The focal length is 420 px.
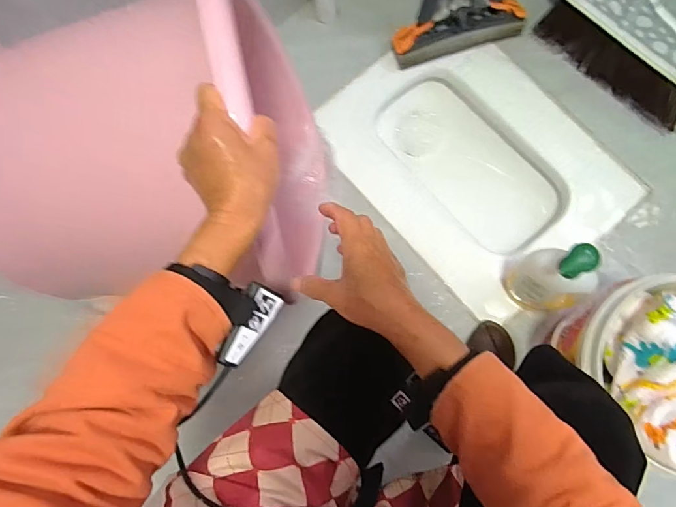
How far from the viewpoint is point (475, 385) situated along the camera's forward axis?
0.28 m

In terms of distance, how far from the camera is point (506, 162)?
0.93 meters

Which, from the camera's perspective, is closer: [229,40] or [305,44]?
[229,40]

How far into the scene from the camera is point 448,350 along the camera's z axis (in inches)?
12.02

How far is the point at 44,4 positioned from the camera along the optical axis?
2.315ft

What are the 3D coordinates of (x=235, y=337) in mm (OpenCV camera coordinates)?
(-78, 67, 341)

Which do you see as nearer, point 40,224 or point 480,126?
point 40,224

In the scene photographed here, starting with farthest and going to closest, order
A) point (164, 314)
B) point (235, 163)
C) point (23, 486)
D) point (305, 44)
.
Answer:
point (305, 44) > point (235, 163) > point (164, 314) > point (23, 486)

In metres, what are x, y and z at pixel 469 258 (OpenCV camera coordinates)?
(0.283, 0.011, 0.880)

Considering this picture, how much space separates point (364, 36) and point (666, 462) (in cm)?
99.6

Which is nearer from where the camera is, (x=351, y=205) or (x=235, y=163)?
(x=235, y=163)

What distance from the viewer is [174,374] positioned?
28.5 centimetres

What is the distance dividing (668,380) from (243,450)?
554 mm

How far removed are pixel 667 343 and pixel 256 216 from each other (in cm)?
54.2

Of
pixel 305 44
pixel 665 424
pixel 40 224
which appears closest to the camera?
pixel 665 424

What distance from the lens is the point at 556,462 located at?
24.8cm

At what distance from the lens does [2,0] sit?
674mm

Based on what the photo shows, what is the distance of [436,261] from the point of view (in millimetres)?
907

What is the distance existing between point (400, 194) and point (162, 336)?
713 millimetres

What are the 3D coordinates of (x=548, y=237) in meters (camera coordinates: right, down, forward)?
(0.459, -0.035, 0.879)

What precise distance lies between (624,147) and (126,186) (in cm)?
95.3

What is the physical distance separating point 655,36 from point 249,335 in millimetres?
923

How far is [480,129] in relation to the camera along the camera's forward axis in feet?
3.11
